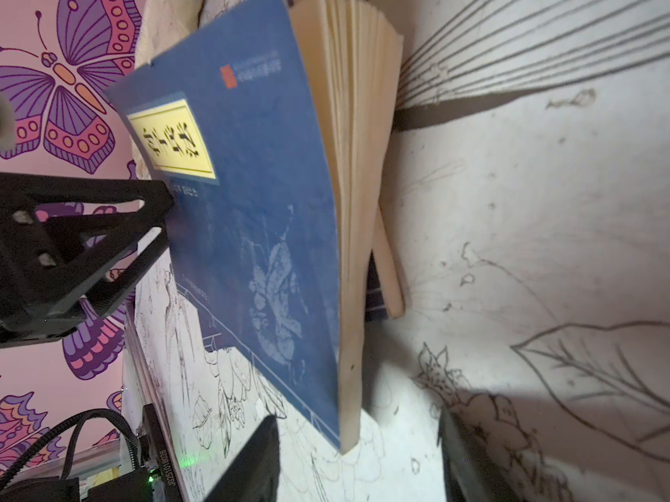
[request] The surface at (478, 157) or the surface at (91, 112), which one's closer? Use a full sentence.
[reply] In the comparison between the surface at (91, 112) and the surface at (478, 157), the closer to the camera is the surface at (478, 157).
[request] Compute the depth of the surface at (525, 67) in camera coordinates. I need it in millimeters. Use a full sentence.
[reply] Seen from the camera, the surface at (525, 67) lies at a depth of 77mm.
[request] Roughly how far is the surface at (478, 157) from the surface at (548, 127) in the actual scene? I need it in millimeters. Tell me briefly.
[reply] Straight-line distance, the surface at (478, 157) to the surface at (548, 127): 18mm.
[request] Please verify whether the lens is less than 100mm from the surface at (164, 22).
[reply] Nope
